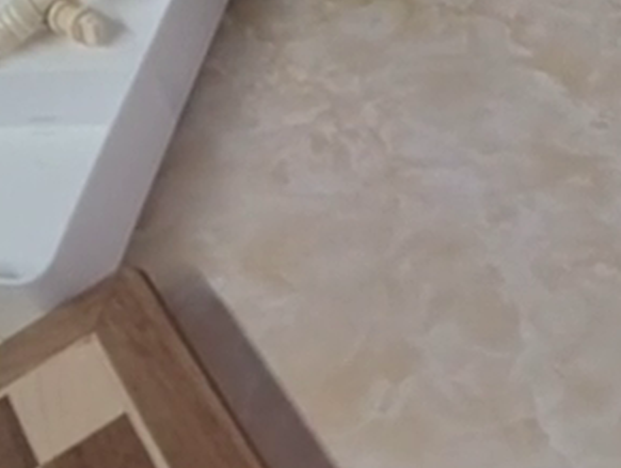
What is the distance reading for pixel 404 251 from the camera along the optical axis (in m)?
0.357

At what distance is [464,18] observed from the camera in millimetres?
420

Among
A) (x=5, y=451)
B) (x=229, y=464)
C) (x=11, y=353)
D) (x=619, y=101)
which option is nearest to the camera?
(x=229, y=464)

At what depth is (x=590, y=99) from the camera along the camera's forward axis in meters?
0.377

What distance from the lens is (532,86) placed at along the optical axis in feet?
1.275

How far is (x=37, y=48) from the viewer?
18.65 inches

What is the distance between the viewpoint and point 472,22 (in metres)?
0.418

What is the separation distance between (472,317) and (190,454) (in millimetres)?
97

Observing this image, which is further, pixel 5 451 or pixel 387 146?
pixel 387 146

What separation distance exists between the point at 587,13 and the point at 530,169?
0.080 metres

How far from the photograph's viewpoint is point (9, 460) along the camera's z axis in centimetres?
31.5

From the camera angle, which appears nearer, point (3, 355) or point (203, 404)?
point (203, 404)

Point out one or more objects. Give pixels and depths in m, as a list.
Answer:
- white tray [154,69]: 0.399 m

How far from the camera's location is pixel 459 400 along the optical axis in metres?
0.318

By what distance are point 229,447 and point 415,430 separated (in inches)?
2.20

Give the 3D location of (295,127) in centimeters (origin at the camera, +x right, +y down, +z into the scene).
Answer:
(-0.6, -4.0, 40.7)

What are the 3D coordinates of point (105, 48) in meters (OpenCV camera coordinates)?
(-0.088, -0.079, 0.461)

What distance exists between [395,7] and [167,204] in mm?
123
